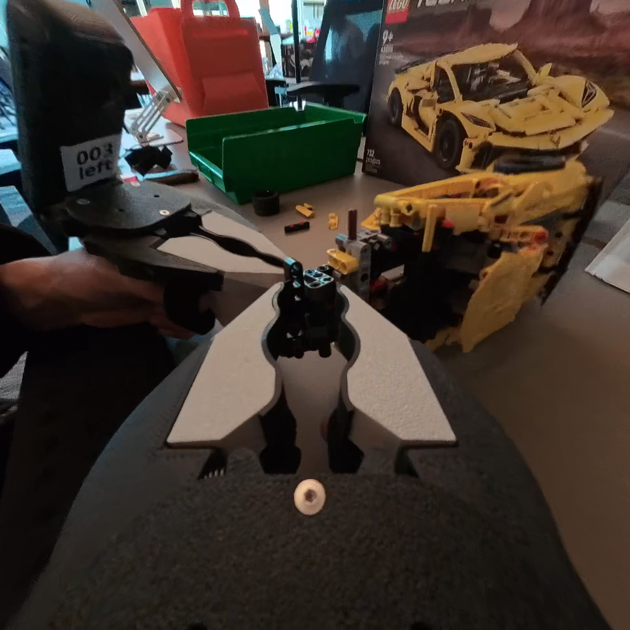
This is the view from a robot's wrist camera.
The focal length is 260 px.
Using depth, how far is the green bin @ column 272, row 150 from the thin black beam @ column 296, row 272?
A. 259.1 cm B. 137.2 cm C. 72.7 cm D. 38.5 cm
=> D
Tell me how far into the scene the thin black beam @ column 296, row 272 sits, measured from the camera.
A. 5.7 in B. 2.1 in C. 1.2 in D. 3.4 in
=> A
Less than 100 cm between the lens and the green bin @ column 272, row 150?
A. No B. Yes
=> B
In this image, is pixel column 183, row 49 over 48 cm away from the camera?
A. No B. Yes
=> B
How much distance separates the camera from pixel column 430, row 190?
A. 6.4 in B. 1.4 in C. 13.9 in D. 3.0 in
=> A
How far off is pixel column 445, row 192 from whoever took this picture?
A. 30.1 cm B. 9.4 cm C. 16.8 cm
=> C
